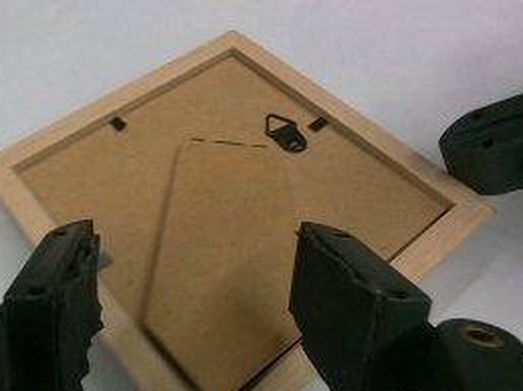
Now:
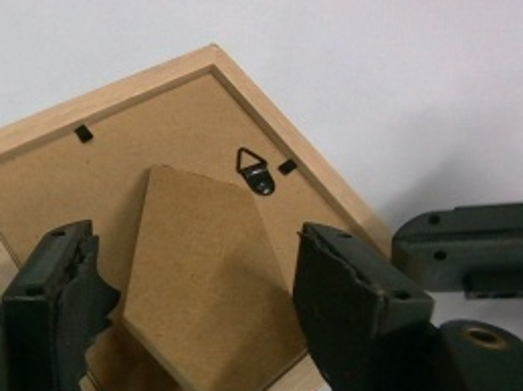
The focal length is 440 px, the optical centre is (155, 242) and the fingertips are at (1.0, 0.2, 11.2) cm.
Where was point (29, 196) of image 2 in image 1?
[73, 180]
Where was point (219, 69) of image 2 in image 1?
[239, 50]
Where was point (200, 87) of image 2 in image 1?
[224, 69]
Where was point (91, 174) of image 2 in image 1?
[127, 155]
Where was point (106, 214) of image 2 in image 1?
[142, 187]
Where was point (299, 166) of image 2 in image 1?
[331, 121]
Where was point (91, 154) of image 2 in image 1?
[126, 139]
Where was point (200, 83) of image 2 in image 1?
[223, 66]
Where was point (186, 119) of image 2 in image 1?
[213, 98]
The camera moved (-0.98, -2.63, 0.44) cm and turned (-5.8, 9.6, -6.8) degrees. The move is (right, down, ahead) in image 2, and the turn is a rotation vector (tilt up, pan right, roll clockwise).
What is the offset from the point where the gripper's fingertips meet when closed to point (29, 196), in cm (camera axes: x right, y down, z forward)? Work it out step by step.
Match in image 1: (73, 180)
Lens distortion: small
Without the rotation = (73, 180) rotated by (5.8, -9.6, 6.8) degrees = (2, 115)
Parallax in y = 115 - 196 = -81 px
Pixels from centre = 115 - 242 = -127 px
Depth = (focal length * move down - pixels from centre * move ahead) / parallax = (440 * (-2.63) - (-127) * 0.44) / (-81) = (-1157.2 - (-55.88)) / (-81) = -1101.32 / (-81) = 13.6 cm
Right of the camera = (x - centre x) * depth / focal length = (29 - 155) * 13.6 / 440 = -3.9 cm
Down from the camera = (y - centre y) * depth / focal length = (196 - 242) * 13.6 / 440 = -1.4 cm
Offset = (right, down, depth) - fingertips = (-3.9, -1.4, 13.6) - (1.0, 0.2, 11.2) = (-4.9, -1.6, 2.4) cm
Between the fingers? no
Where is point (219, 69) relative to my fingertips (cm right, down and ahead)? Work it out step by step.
Match in image 1: (239, 50)
Lens distortion: small
Without the rotation = (239, 50) rotated by (5.8, -9.6, 6.8) degrees = (192, 7)
Parallax in y = 7 - 69 = -62 px
Pixels from centre = 7 - 242 = -235 px
Depth = (focal length * move down - pixels from centre * move ahead) / parallax = (440 * (-2.63) - (-235) * 0.44) / (-62) = (-1157.2 - (-103.4)) / (-62) = -1053.8 / (-62) = 17.0 cm
Right of the camera = (x - centre x) * depth / focal length = (219 - 155) * 17.0 / 440 = 2.5 cm
Down from the camera = (y - centre y) * depth / focal length = (69 - 242) * 17.0 / 440 = -6.7 cm
Offset = (right, down, depth) - fingertips = (2.5, -6.7, 17.0) - (1.0, 0.2, 11.2) = (1.5, -6.9, 5.8) cm
Between the fingers? no
